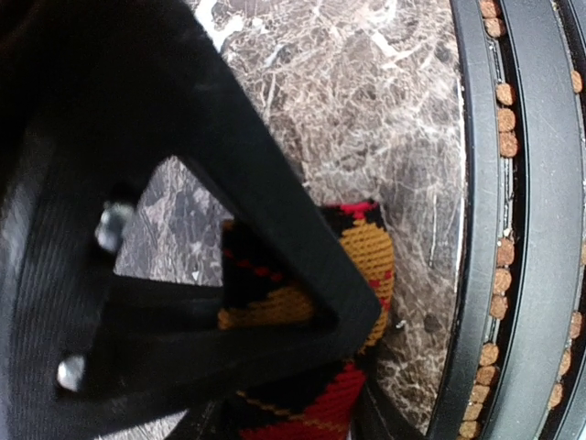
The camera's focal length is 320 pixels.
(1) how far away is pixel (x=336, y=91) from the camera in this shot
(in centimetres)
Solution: Depth: 10.1 centimetres.
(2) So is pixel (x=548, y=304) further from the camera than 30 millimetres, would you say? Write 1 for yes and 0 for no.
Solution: 1
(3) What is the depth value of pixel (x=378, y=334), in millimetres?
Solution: The depth is 76 millimetres.
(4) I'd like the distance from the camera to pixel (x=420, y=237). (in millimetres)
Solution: Somewhere near 89 millimetres.
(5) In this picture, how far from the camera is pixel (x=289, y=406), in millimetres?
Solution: About 65 millimetres.
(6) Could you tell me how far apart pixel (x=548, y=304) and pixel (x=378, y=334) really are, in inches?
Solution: Somewhere around 2.2 inches.
